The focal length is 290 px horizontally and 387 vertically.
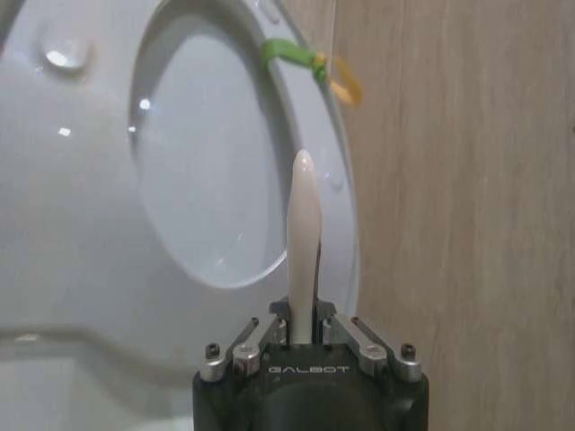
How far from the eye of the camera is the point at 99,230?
23.4cm

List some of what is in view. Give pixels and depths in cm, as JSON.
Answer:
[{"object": "lid", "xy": [90, 197], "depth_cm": 23.1}, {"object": "handle", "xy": [304, 224], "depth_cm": 17.1}]

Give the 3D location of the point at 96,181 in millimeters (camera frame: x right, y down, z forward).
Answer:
(-156, -21, 233)

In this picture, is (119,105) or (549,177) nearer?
(119,105)

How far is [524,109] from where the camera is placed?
53.3 centimetres

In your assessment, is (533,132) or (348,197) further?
(533,132)

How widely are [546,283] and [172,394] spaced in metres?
0.566

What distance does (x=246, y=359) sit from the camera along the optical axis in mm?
119

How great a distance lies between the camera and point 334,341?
0.504ft

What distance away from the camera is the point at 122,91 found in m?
0.259

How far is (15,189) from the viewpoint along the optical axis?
0.206 metres

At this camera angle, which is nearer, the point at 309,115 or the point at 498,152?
the point at 309,115

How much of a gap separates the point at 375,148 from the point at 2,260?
29.20 inches

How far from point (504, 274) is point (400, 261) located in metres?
0.205

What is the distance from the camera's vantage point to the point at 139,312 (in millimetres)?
255

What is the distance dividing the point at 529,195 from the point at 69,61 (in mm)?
658

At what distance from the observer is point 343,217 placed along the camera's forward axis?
1.325 feet

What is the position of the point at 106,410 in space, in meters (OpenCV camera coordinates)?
(-0.162, 0.128, 0.255)
